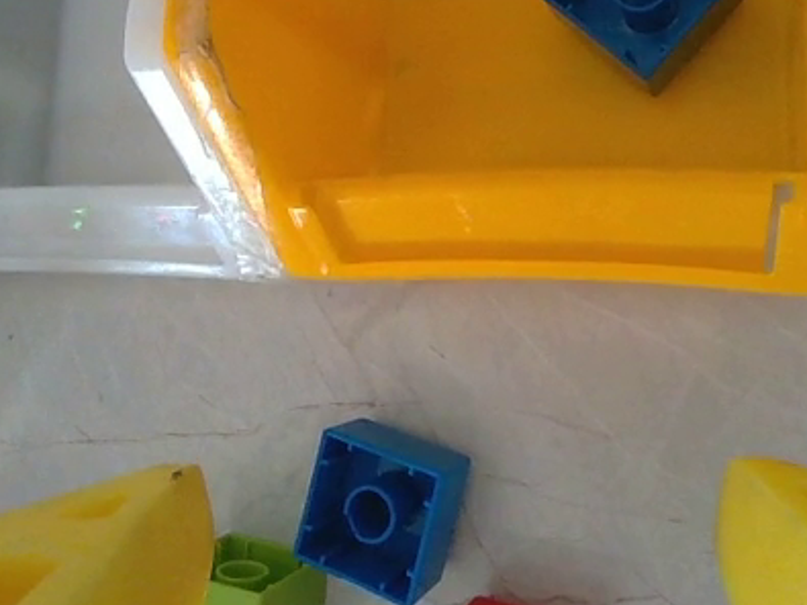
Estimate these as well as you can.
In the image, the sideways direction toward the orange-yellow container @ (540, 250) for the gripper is right.
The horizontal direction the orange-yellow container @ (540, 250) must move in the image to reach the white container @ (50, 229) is left.
